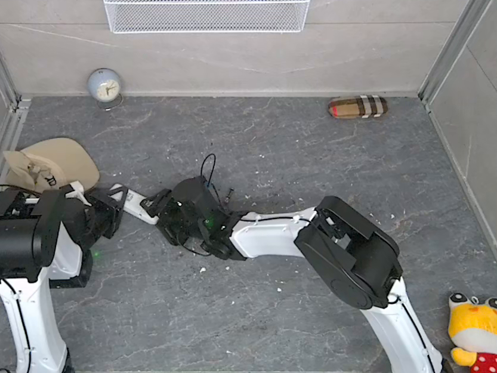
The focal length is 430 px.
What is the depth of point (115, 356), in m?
0.808
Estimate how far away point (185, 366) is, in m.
0.797
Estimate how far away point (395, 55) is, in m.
1.163
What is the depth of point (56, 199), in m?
0.613
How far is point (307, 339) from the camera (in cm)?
82.6
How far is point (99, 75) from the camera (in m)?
1.156
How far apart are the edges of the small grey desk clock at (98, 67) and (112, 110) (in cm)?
12.5
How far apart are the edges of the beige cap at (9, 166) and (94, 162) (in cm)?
19.5
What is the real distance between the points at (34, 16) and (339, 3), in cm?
74.1
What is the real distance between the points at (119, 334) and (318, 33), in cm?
83.4
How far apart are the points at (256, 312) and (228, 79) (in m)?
0.623
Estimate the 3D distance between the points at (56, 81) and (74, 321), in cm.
65.4
